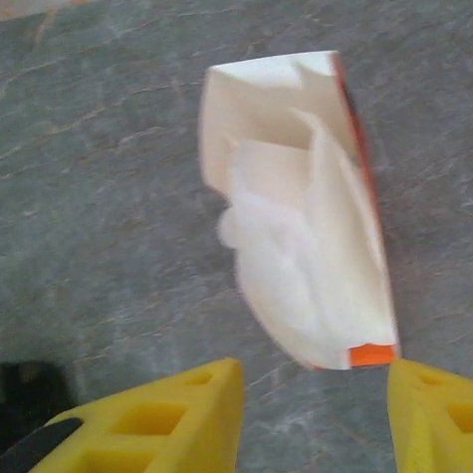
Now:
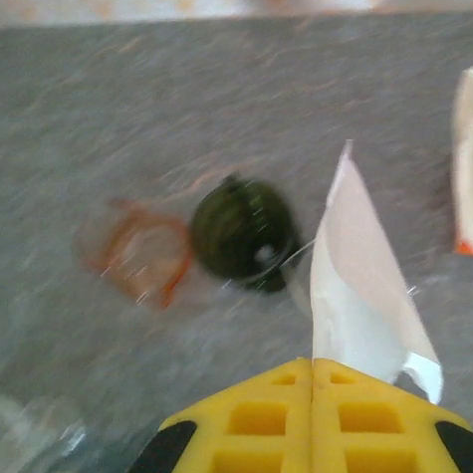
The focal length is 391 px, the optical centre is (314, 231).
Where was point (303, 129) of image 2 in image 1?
[59, 200]
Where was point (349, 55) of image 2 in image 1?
[116, 62]
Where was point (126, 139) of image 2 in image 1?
out of view
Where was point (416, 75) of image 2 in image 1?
hidden
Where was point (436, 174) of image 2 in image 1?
hidden
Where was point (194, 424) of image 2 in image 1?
on the gripper
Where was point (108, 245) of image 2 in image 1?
out of view
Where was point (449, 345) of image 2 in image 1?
out of view
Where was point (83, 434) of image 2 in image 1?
out of view
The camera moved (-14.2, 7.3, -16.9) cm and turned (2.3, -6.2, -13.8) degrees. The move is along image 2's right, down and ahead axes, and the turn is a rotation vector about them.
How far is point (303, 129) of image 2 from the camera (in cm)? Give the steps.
Same point in image 1: (59, 200)
Lens distortion: small
Without the rotation = (59, 200) rotated by (-2.3, 6.2, 13.8) degrees = (128, 166)
Parallax in x = 128 - 303 = -175 px
Pixels from centre = 128 - 314 = -186 px
Depth = (focal length × move right - pixels from centre × move ahead) / parallax = (391 × (-14.2) - (-186) × (-16.9)) / (-175) = (-5552.2 - 3143.4) / (-175) = -8695.6 / (-175) = 49.7 cm
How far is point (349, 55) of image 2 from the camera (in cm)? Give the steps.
Same point in image 1: (116, 62)
Lens distortion: small
Without the rotation = (116, 62) rotated by (-2.3, 6.2, 13.8) degrees = (210, 52)
Parallax in x = 210 - 349 = -139 px
Pixels from centre = 210 - 314 = -104 px
Depth = (focal length × move right - pixels from centre × move ahead) / parallax = (391 × (-14.2) - (-104) × (-16.9)) / (-139) = (-5552.2 - 1757.6) / (-139) = -7309.8 / (-139) = 52.6 cm
